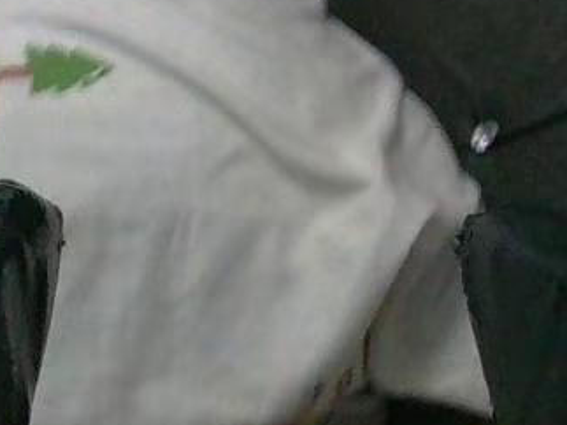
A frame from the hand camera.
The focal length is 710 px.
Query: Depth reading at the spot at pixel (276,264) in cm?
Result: approx. 38.8 cm
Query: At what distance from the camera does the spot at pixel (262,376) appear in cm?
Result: approx. 38.1 cm
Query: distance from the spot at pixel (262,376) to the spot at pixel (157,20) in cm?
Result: approx. 21.6 cm
